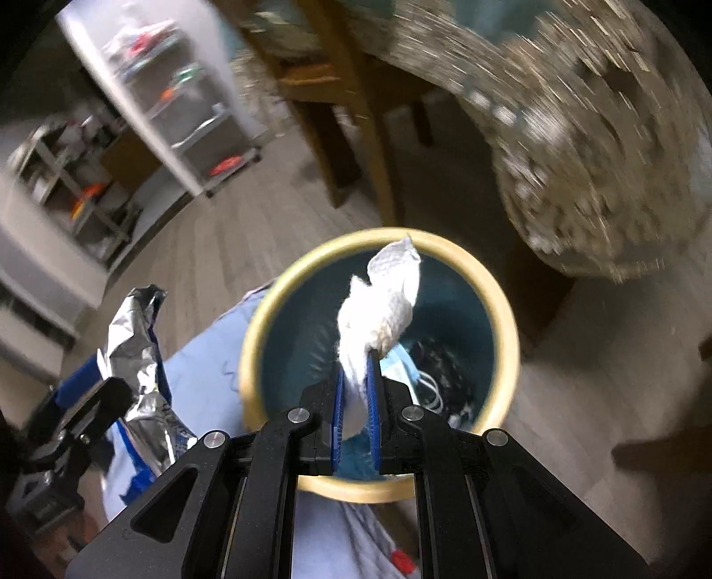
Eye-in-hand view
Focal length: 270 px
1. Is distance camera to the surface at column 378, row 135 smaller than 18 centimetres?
no
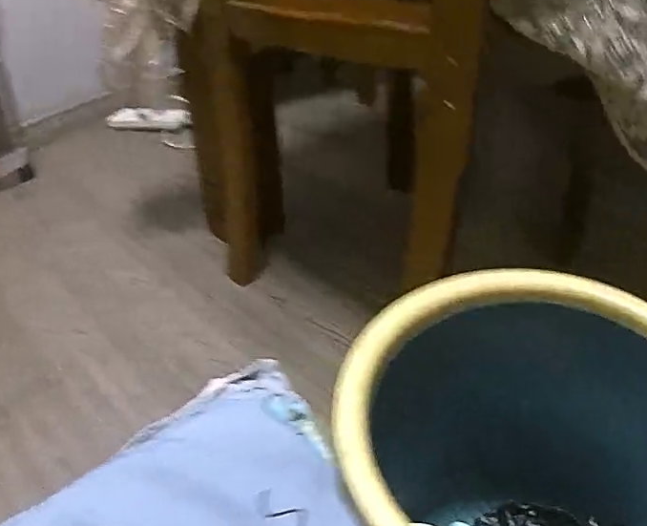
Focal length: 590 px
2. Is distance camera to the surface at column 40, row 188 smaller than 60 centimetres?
no
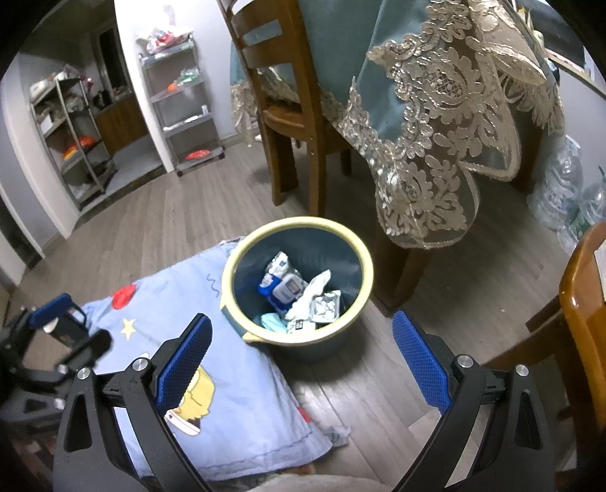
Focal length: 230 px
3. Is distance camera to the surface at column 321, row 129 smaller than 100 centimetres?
yes
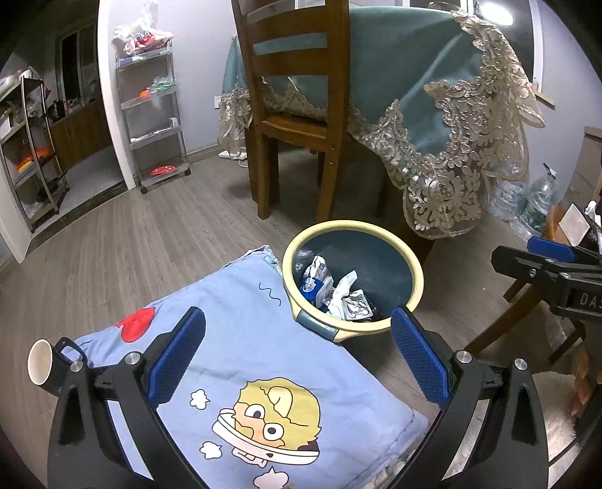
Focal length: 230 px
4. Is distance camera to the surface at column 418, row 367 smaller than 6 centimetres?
no
